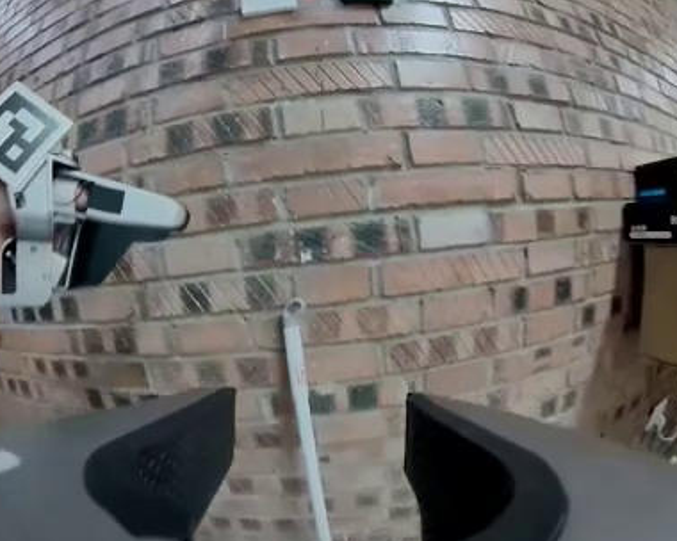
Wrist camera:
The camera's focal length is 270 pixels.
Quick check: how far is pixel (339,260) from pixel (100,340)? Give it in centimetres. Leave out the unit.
41.9
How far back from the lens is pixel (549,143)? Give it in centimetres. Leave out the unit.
37.0
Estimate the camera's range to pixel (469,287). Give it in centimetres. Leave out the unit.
38.3
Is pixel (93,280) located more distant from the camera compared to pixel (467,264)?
no
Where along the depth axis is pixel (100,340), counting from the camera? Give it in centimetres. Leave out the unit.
34.8
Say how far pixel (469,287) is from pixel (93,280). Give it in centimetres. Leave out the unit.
47.1
